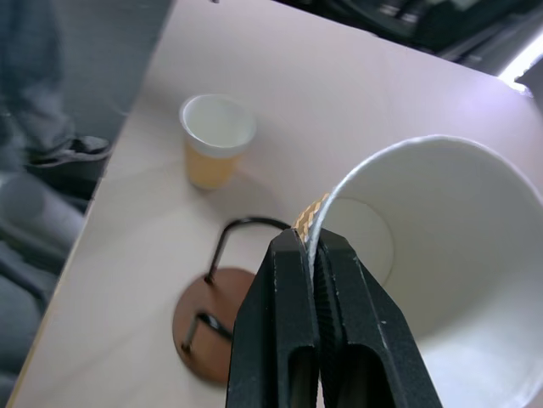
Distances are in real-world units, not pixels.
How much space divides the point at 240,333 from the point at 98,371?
0.271 metres

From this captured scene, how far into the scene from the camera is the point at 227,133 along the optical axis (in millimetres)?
373

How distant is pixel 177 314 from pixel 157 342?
2.9 centimetres

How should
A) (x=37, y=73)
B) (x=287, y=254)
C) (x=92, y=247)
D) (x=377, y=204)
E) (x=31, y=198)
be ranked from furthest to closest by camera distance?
(x=37, y=73) > (x=31, y=198) > (x=92, y=247) > (x=377, y=204) > (x=287, y=254)

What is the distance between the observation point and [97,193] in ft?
1.154

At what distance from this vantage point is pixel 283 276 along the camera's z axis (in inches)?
2.71

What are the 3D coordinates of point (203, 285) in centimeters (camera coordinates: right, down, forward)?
(-6.2, 7.9, 32.6)

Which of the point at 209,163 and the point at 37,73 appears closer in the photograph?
the point at 209,163

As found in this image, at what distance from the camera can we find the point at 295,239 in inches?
3.19

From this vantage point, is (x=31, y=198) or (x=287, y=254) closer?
(x=287, y=254)

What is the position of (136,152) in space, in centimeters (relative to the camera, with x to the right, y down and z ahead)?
(-15.4, -6.1, 39.3)

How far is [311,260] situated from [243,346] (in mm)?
25

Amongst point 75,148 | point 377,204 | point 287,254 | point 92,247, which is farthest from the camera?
point 75,148

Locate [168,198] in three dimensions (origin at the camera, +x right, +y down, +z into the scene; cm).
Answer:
(-11.0, -0.6, 37.3)

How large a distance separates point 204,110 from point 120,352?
245 mm

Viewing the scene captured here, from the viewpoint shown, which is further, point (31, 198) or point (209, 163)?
point (31, 198)

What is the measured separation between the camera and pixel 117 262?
321 mm

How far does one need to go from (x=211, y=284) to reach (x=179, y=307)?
3.7 centimetres

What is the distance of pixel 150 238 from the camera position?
0.343 metres

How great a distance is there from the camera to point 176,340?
11.56 inches

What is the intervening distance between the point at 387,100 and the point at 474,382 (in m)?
0.593

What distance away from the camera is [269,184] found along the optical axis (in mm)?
423

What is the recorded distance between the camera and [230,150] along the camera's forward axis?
33.3 centimetres
